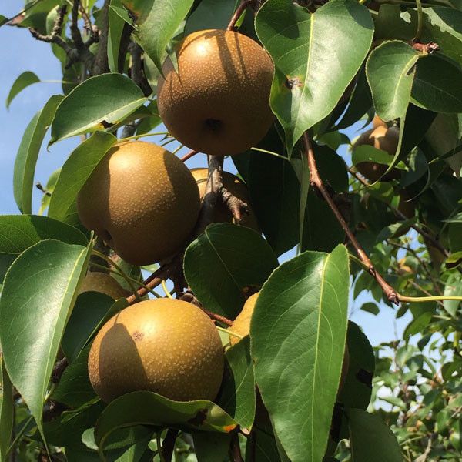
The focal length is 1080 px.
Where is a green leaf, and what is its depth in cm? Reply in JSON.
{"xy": [159, 414], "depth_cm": 63.1}
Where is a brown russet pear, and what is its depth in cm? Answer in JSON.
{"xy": [158, 353], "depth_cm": 64.3}
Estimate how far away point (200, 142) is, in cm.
77.7
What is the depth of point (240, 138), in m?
0.77
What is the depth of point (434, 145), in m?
0.87
